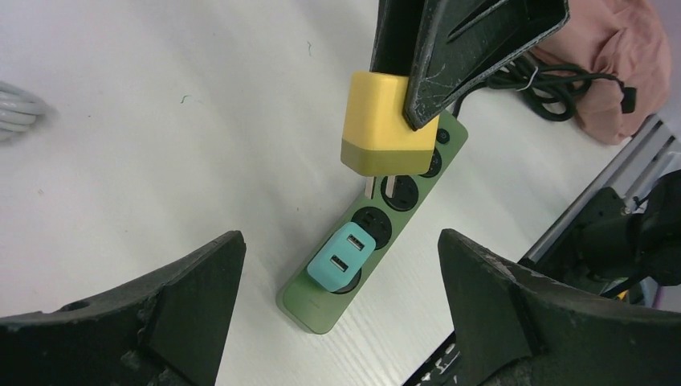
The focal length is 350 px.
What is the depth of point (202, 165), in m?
0.288
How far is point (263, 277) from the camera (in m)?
0.278
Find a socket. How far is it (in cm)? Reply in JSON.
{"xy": [313, 305], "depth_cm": 25.5}
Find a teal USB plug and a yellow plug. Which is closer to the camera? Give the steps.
Teal USB plug: at (336, 263), depth ~ 22.4 cm
Yellow plug: at (386, 149), depth ~ 15.3 cm
Depths: 15.3 < 22.4
Closer: yellow plug
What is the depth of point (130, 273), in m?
0.249
